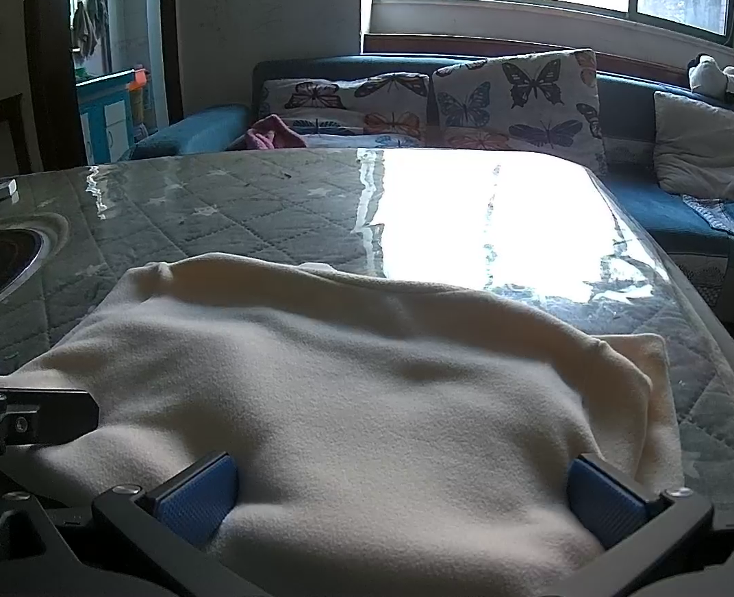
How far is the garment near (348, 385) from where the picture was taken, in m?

about 0.186 meters

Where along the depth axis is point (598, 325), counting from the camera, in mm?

about 248 millimeters

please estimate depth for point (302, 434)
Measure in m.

about 0.159 meters

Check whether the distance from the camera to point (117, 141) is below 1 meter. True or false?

false

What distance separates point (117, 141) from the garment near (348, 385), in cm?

about 363.6 centimeters

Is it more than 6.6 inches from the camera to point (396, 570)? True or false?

false

